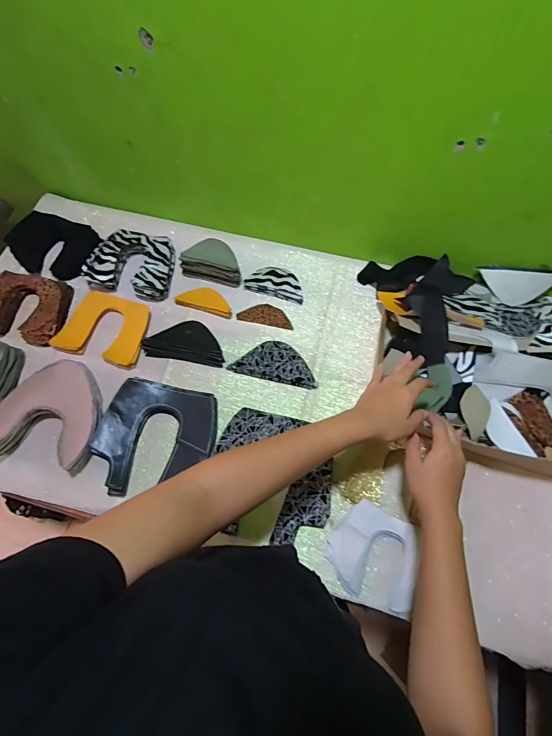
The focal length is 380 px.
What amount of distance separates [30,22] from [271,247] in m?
0.511

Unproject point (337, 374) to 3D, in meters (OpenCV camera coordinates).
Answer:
(0.111, 0.011, 0.684)

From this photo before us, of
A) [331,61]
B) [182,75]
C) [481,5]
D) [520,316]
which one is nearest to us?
[481,5]

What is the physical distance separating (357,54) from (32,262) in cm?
70.1

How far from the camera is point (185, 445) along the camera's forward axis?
2.002ft

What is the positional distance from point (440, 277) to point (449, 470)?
404 mm

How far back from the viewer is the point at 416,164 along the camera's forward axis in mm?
579

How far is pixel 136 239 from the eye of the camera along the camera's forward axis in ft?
2.510

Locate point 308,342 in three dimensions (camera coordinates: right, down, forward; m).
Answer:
(0.062, -0.048, 0.713)

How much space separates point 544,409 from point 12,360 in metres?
0.893

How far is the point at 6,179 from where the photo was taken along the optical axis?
0.884 meters

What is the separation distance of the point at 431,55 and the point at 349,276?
0.368 m

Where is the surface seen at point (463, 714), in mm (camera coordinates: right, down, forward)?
(163, 301, 327)

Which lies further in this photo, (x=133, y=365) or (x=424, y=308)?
(x=133, y=365)

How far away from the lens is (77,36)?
561 millimetres

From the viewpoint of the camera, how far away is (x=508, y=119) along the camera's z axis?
48.6 centimetres

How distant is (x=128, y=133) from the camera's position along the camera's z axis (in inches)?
26.26

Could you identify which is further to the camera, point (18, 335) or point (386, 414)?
point (18, 335)

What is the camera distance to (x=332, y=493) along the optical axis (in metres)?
0.594

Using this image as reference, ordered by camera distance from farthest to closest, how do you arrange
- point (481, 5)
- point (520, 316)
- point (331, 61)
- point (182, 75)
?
1. point (520, 316)
2. point (182, 75)
3. point (331, 61)
4. point (481, 5)

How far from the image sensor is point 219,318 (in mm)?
731

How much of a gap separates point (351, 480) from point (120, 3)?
74.6 cm

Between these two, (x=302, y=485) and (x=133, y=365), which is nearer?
(x=302, y=485)
